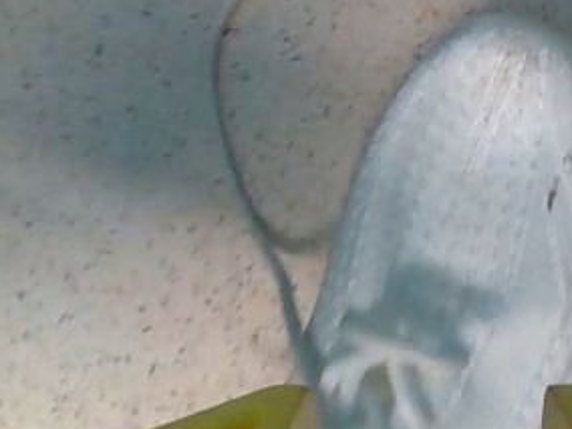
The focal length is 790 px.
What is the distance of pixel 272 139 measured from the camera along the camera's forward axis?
10.99 inches

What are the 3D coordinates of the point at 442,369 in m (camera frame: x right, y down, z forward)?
(0.042, 0.041, 0.211)

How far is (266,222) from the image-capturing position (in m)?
0.281

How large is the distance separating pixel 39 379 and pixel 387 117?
0.194 meters

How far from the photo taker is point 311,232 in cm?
27.1

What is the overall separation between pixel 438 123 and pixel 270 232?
8.5cm

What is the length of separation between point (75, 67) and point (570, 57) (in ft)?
0.679

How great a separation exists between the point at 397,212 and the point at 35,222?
7.01 inches

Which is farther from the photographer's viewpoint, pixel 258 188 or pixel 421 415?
pixel 258 188

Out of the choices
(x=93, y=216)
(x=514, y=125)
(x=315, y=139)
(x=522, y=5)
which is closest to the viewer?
(x=514, y=125)

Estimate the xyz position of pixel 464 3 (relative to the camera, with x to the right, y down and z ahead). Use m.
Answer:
(0.056, -0.067, 0.240)

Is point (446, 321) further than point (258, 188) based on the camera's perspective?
No

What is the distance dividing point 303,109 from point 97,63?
0.320 feet

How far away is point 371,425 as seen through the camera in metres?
0.216

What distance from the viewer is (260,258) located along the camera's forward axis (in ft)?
0.926

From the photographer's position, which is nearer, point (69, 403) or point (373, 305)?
point (373, 305)

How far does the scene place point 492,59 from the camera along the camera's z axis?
8.19 inches

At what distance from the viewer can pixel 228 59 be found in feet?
0.949

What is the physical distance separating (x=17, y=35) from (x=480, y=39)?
8.57 inches

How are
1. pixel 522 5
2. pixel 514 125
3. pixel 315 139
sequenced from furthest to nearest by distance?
pixel 315 139 → pixel 522 5 → pixel 514 125

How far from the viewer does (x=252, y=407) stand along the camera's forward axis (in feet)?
0.288

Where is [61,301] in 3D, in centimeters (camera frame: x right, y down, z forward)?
(-8.6, 3.3, 33.3)

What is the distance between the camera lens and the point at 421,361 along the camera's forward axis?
21.4cm
